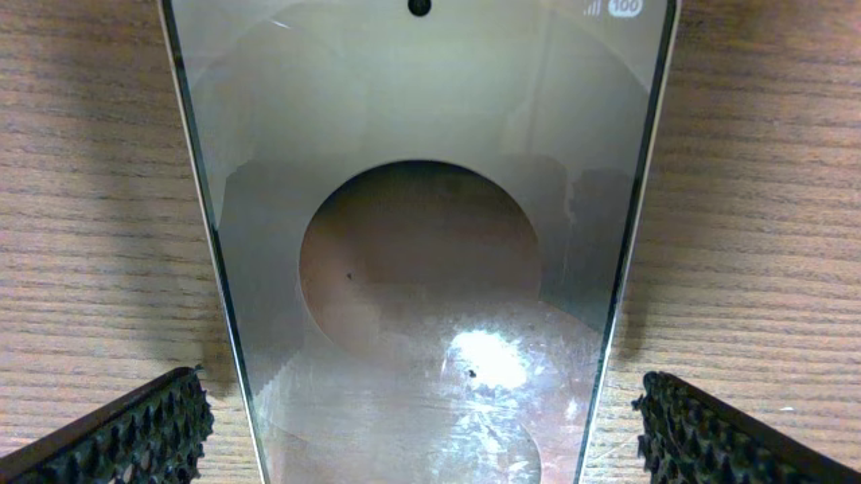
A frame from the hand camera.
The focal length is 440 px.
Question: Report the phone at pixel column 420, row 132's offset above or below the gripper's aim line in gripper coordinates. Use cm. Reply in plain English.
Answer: In the gripper's own frame, the vertical correction needed to align with the phone at pixel column 420, row 132 is 5.6 cm up.

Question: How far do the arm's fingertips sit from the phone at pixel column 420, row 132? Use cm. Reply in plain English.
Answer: Measured from the fingertips, the phone at pixel column 420, row 132 is 5.6 cm away.

